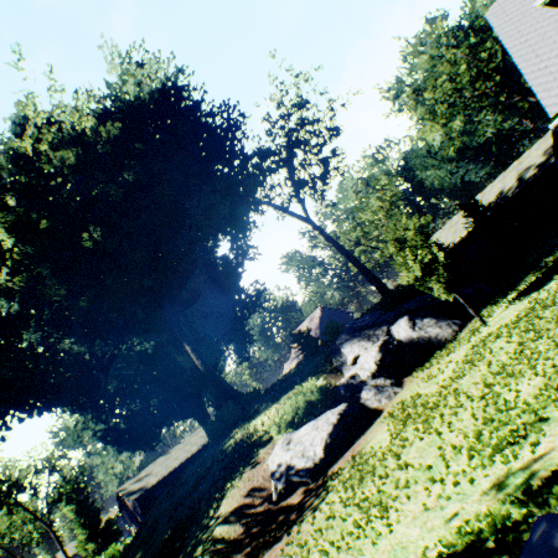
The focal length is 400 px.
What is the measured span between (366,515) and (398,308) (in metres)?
14.7

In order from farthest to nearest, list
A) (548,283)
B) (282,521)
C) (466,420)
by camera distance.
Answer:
1. (548,283)
2. (282,521)
3. (466,420)

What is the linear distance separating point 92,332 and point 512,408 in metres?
26.6

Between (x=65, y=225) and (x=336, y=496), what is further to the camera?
(x=65, y=225)

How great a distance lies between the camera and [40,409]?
23847 millimetres

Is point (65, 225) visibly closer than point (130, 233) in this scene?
Yes

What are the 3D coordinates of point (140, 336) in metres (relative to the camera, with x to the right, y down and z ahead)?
(-10.12, 4.12, 27.88)

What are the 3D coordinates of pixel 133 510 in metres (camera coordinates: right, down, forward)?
(-17.98, 28.10, 47.50)

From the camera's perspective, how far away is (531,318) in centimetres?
1152

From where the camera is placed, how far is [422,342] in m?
17.7

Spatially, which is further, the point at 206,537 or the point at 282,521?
the point at 206,537

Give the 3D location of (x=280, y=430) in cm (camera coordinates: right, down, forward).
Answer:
(-3, 568, 1520)

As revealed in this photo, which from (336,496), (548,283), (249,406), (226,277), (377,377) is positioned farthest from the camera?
(226,277)

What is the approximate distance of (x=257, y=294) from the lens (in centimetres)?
4612

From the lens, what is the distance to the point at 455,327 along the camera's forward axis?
17.8 metres

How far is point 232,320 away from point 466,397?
42.5m

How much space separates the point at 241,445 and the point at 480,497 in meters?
13.7

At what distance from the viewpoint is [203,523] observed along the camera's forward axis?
1351 centimetres

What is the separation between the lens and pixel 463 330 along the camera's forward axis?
17.6 meters

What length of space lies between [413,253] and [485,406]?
8.03m

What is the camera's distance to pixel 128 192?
82.4ft

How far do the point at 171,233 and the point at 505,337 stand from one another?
79.3 feet

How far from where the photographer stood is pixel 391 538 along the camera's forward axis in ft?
20.5
